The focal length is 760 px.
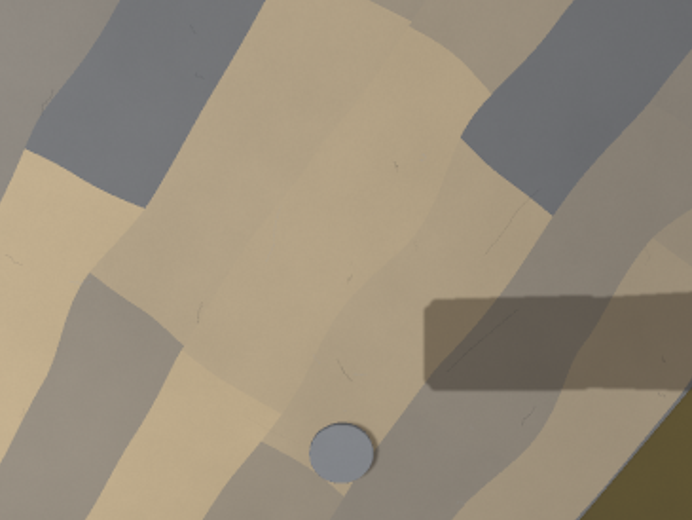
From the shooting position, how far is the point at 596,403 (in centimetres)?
22.0

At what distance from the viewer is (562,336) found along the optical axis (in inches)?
8.46

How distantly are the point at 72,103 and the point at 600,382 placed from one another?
0.162 metres

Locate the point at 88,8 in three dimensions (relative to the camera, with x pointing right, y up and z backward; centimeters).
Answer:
(-6.3, 6.1, -19.0)

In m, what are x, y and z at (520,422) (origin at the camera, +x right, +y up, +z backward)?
(0.051, -0.047, -0.219)

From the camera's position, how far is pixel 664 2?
0.654 ft

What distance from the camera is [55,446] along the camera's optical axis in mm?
211

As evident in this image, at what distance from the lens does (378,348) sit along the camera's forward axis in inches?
8.35

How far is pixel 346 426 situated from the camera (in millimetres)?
214

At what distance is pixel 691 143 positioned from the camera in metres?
0.207

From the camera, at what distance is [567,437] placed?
0.726 ft
